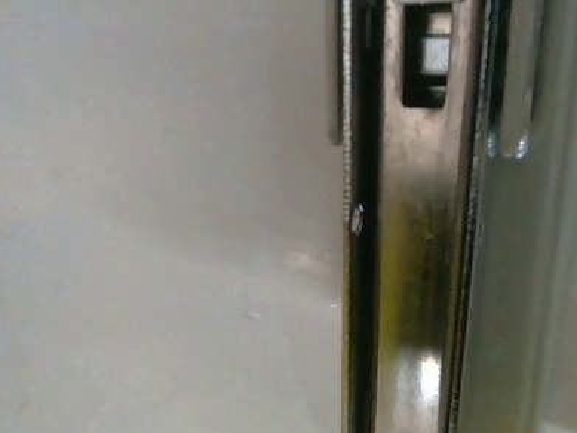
point <371, 358> depth	8.8 cm
distance from point <316, 135> to point <463, 319>	4.1 cm
sensor-to-point <129, 97> distance	11.8 cm
viewer distance to point <316, 135>	10.2 cm
sensor-to-point <367, 401> distance	9.1 cm
estimated depth of point <301, 399>	12.4 cm
point <463, 319> depth	8.0 cm
